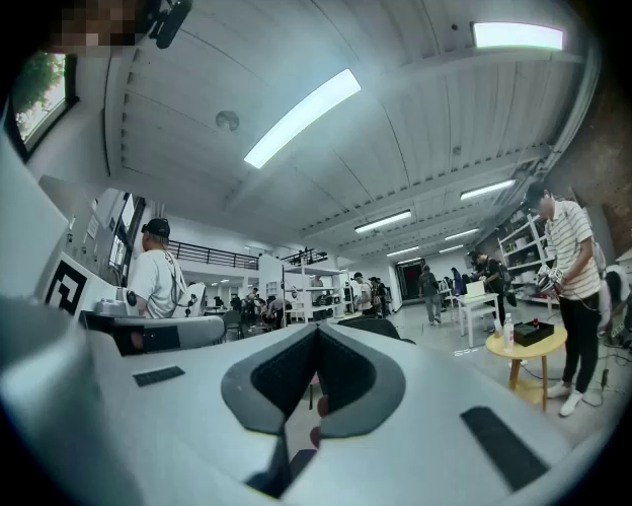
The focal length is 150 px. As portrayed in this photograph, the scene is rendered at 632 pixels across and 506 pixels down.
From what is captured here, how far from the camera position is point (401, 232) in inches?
160.52

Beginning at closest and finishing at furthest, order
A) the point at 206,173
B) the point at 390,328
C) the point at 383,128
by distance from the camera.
the point at 390,328
the point at 383,128
the point at 206,173

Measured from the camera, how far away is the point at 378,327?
2.344ft

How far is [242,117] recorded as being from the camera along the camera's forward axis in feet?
3.75

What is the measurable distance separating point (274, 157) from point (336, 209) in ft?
5.75

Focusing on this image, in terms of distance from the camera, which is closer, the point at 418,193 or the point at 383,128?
the point at 383,128

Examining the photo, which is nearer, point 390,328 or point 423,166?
point 390,328

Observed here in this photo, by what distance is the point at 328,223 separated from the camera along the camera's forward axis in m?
3.39

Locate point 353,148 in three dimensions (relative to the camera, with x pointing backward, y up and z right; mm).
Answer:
(-1652, 1301, 474)

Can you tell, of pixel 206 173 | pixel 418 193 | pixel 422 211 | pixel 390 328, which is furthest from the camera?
pixel 422 211

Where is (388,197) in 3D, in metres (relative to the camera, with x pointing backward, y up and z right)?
(-2.604, 1.040, 1.356)

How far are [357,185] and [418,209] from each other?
191.5 cm

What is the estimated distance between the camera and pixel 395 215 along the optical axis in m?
2.67

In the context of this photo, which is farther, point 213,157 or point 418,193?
point 418,193

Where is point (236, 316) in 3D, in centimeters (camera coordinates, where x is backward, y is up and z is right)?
(-290.8, -136.3, -168.7)

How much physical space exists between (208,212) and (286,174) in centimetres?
178.1

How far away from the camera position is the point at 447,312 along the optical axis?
3.92 metres

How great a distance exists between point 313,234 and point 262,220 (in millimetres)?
1216

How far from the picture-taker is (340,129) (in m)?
1.39

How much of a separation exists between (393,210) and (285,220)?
246.1 centimetres

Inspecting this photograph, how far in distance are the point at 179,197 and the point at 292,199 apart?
2045 millimetres

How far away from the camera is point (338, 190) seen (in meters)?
2.44

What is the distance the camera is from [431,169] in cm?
192.4
